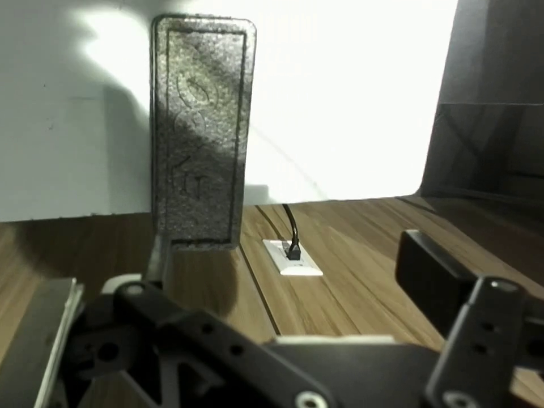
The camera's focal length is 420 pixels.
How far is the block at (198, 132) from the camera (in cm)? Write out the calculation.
Physical size: about 5.2 cm
Endpoints: (151, 130), (247, 136)
Size in the image = sqrt((247 - 151)^2 + (136 - 130)^2) = 96 px
Depth = focal length * physical size / size in the image = 420 * 5.2 / 96 = 22.8 cm
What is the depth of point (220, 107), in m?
0.225
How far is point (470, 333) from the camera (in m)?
0.089
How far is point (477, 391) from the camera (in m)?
0.071
